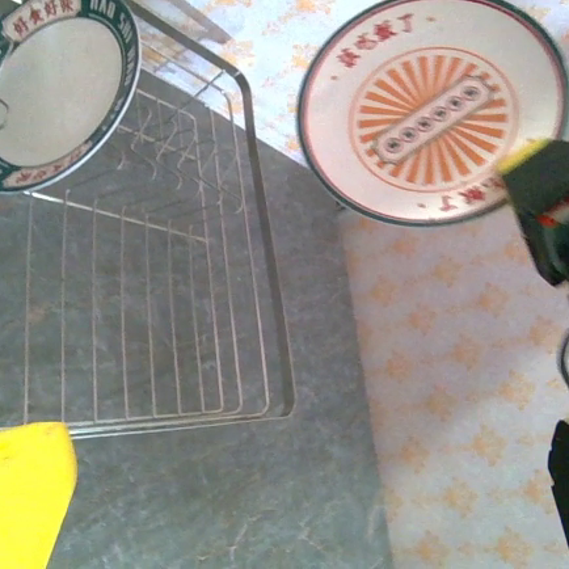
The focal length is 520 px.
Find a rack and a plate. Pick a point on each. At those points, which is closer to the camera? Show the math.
Rack: at (106, 303), depth: about 49.6 cm
Plate: at (438, 80), depth: about 36.3 cm
Compare the depths: 36.3 < 49.6
Closer to the camera: plate
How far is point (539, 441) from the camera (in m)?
0.741
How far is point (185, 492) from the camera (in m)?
0.501
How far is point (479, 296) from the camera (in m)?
0.840
